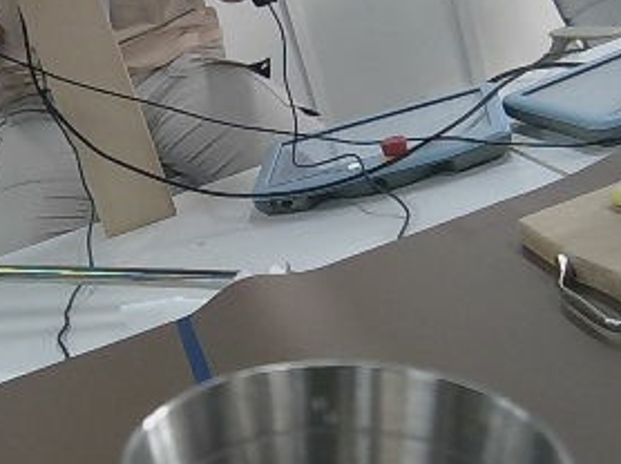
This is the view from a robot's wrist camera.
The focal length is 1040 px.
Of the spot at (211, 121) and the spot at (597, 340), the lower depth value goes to the spot at (597, 340).
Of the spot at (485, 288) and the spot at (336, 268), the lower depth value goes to the spot at (485, 288).
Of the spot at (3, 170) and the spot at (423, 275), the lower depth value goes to the spot at (423, 275).
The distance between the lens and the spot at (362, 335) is 59.8 cm.
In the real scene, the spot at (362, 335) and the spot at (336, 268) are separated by 11.0 cm, point to point.
